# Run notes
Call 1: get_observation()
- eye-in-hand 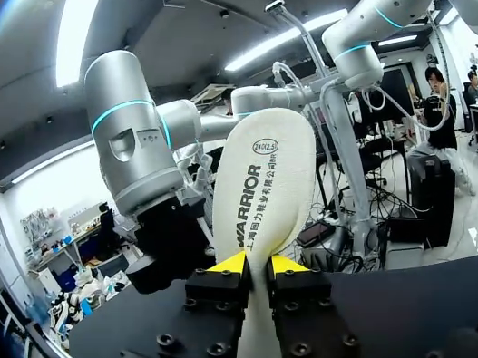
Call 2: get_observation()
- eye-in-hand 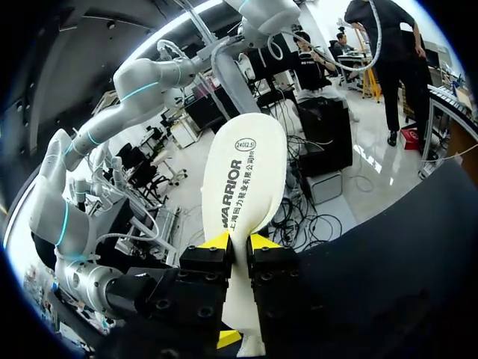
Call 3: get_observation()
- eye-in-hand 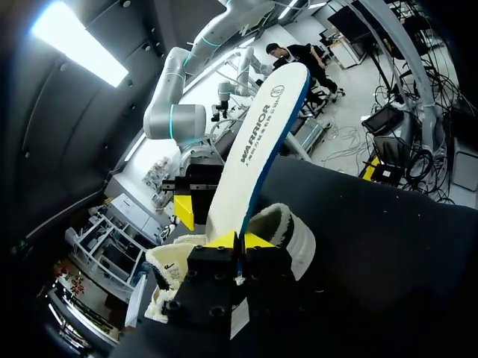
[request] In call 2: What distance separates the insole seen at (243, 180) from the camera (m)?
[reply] Estimated at 0.13 m.
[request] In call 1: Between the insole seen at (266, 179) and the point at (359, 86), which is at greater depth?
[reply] Looks like the point at (359, 86).
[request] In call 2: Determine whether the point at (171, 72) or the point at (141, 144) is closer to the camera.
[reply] The point at (171, 72) is the nearer one.
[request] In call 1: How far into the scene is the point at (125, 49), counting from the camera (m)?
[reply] Close to 2.16 m.
